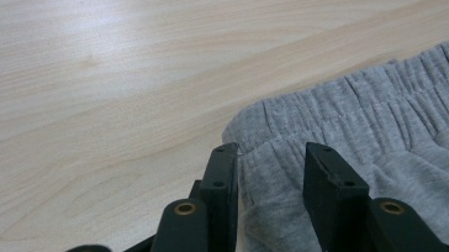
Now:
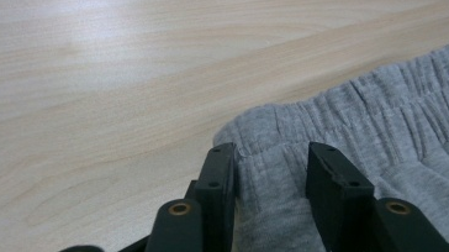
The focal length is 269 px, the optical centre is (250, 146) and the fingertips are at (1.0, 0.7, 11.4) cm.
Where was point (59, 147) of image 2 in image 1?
[88, 149]
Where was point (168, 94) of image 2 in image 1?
[180, 97]
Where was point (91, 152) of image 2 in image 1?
[116, 152]
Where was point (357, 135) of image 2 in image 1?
[352, 125]
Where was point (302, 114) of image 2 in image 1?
[300, 104]
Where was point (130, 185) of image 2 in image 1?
[151, 180]
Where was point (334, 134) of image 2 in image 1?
[331, 124]
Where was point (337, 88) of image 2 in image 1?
[333, 82]
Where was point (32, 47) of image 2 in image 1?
[59, 61]
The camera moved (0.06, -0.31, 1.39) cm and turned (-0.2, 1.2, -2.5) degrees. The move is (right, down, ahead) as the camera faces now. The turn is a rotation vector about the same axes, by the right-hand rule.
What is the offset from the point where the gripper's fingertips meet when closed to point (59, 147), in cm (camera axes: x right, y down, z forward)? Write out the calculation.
In image 1: (88, 149)
Lens distortion: small
With the camera's turn undone = (88, 149) rotated by (0.2, -1.2, 2.5) degrees = (80, 141)
Disparity in x = 80 − 59 = 21 px
Pixels from centre = 80 − 250 = -170 px
Depth = (focal length × move right − pixels from centre × move ahead) / disparity = (269 × 0.06 − (-170) × 1.39) / 21 = (16.14 − (-236.3)) / 21 = 252.44 / 21 = 12.0 cm
Right of the camera = (x − centre x) × depth / focal length = (59 − 250) × 12.0 / 269 = -8.5 cm
Down from the camera = (y − centre y) × depth / focal length = (147 − 146) × 12.0 / 269 = 0.0 cm
From the fingertips = (right, down, depth) − fingertips = (-8.5, 0.0, 12.0) − (1.0, 0.7, 11.4) = (-9.5, -0.7, 0.6) cm
Between the fingers? no
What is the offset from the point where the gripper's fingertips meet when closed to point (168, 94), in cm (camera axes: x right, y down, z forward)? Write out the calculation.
In image 1: (180, 97)
Lens distortion: small
With the camera's turn undone = (180, 97) rotated by (0.2, -1.2, 2.5) degrees = (176, 93)
Disparity in x = 176 − 168 = 8 px, too small to triangulate
Depth by eye ≈ 14.6 cm
Right of the camera = (x − centre x) × depth / focal length = (168 − 250) × 14.6 / 269 = -4.5 cm
Down from the camera = (y − centre y) × depth / focal length = (94 − 146) × 14.6 / 269 = -2.8 cm
From the fingertips = (right, down, depth) − fingertips = (-4.5, -2.8, 14.6) − (1.0, 0.7, 11.4) = (-5.5, -3.5, 3.2) cm
Between the fingers? no
